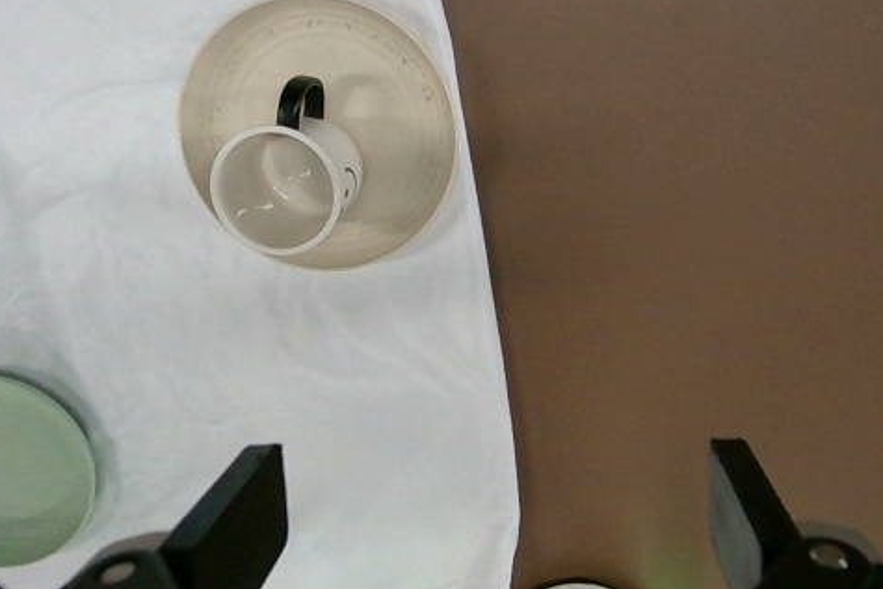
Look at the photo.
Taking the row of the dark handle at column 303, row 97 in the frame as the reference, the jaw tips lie below it.
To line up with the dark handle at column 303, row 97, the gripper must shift left.
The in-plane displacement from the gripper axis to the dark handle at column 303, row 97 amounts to 6.4 in left and 3.4 in up.
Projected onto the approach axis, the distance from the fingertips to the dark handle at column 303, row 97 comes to 14.9 in.
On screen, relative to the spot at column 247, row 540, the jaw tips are higher.
